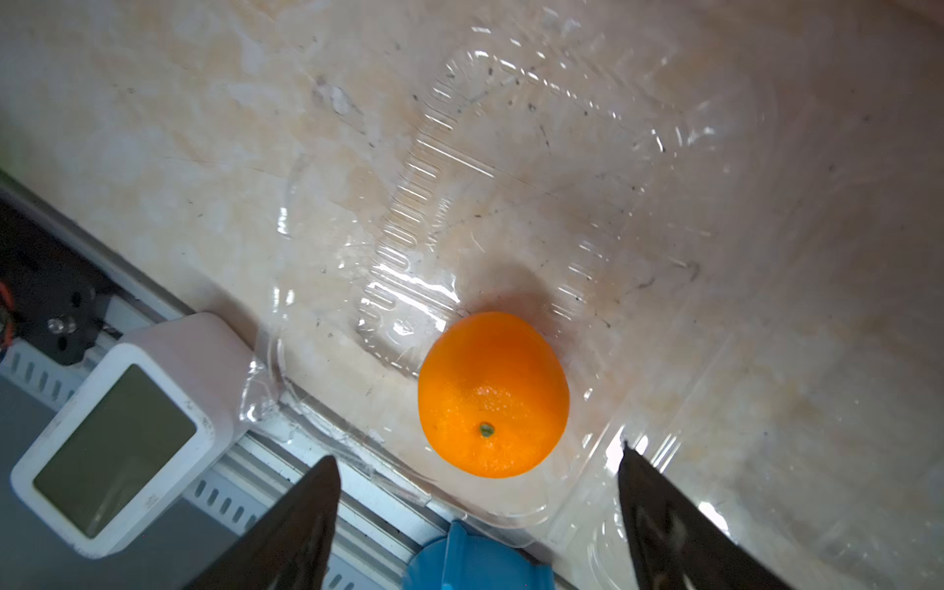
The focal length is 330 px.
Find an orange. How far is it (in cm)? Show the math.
Position in the image: (493, 382)
Edge pixels: (436, 342), (548, 453)
Size in pixels = sqrt((548 - 436)**2 + (453 - 342)**2) = 158 px
Actual size ~ 7.2 cm
Distance from the camera = focal length * actual size / size in pixels = 330 * 7.2 / 158 = 15.0 cm
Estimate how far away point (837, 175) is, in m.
0.16
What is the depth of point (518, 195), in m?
0.18
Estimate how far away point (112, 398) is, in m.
0.18
